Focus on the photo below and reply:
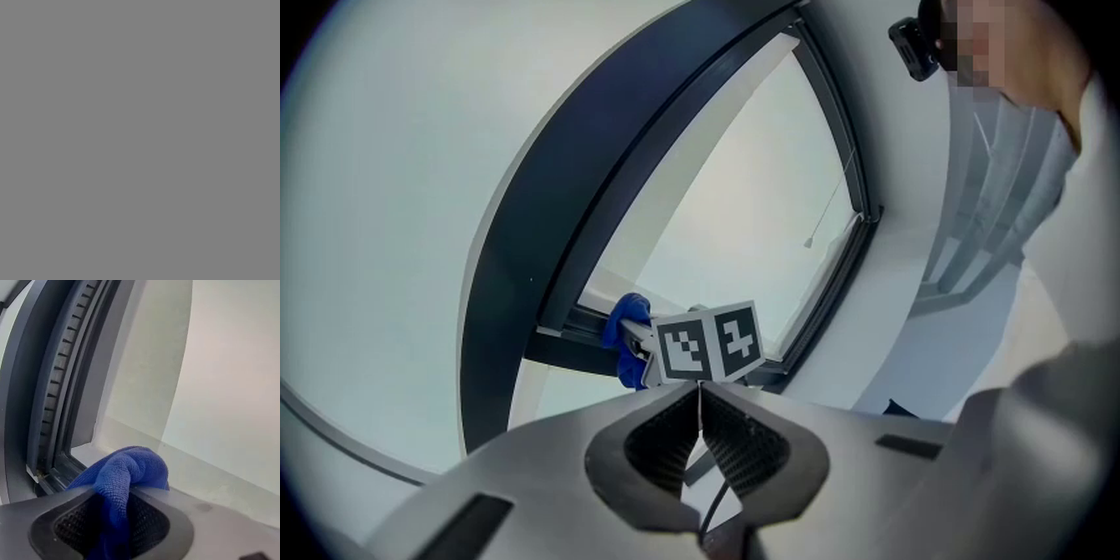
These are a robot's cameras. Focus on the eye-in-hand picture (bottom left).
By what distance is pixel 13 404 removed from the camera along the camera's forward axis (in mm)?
92

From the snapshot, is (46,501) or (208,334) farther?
(208,334)

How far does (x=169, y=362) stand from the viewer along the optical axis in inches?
5.77

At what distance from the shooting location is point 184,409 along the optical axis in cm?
14.2

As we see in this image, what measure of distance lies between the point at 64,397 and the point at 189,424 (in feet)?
0.462

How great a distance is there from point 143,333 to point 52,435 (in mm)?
175

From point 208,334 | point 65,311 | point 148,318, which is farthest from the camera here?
point 148,318

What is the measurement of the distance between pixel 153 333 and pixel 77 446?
17.9 centimetres

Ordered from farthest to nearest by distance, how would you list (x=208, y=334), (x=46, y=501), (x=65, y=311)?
(x=208, y=334) > (x=65, y=311) > (x=46, y=501)

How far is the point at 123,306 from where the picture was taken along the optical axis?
0.439ft

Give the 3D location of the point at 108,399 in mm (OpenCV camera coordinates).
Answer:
(-43, -29, 172)

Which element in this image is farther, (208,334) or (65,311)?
(208,334)

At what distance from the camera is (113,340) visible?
143 mm

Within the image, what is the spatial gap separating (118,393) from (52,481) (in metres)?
0.138

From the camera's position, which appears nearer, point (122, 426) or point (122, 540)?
point (122, 540)

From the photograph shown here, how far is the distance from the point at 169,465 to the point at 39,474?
15.3cm

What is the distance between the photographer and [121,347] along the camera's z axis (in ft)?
0.528

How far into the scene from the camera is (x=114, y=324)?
0.134m

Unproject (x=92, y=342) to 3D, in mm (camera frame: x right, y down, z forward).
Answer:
(-49, -87, 120)

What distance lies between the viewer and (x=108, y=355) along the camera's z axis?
5.64 inches

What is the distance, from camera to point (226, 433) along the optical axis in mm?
127

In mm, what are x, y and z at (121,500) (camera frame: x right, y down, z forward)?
(-11, 54, 75)
